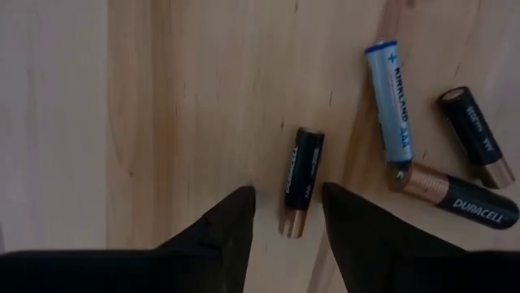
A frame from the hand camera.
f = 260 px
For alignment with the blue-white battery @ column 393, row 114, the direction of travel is right.
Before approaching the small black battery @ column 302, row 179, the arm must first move 0.01 metres to the right and 0.01 metres up.
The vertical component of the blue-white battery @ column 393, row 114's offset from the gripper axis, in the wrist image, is 0.04 metres up.
